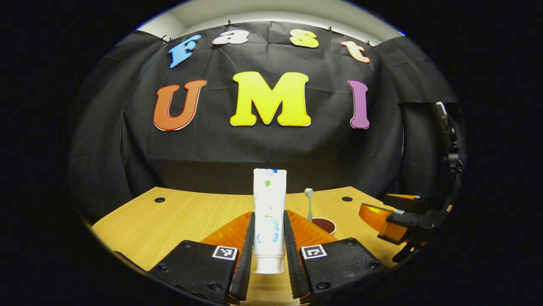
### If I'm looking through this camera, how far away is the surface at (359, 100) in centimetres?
54.6 cm.

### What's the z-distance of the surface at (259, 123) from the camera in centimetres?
55.1 cm.

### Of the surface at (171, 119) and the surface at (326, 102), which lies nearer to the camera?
The surface at (171, 119).

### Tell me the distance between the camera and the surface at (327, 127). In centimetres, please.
57.7 cm.

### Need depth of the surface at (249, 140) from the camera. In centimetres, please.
54.7 cm.

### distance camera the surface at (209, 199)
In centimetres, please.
48.3 cm.

